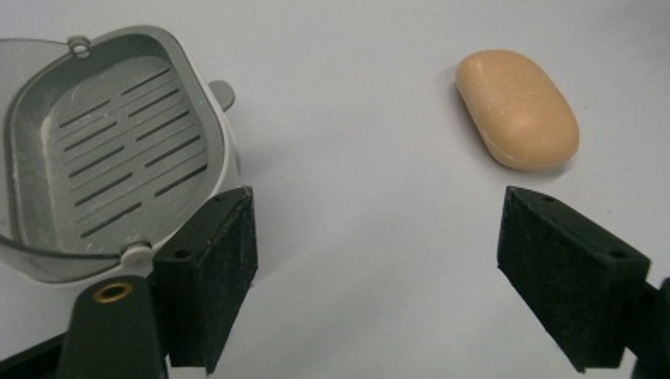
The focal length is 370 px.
Query: Quick one: depth of the surface at (522,332)? A rough figure will do.
Result: 158 millimetres
Query: distance from the surface at (159,99) to the surface at (522,332)? A rough figure will do.
Result: 192 millimetres
Query: How far from the camera would you say the surface at (581,181) is? A rough figure will do.
Result: 207 millimetres
Query: I'd like the distance from the camera to the surface at (609,181). A rough figure will do.
Result: 208 millimetres
Query: What is the Euclidean distance between the surface at (581,181) and the surface at (503,309)? A rough figure will do.
Result: 97 millimetres
Query: At what distance from the camera does the surface at (253,91) appear? A rough figure will do.
Result: 234 millimetres
Query: What distance separates the surface at (159,99) from the camera? A rough figure will do.
Result: 172 millimetres
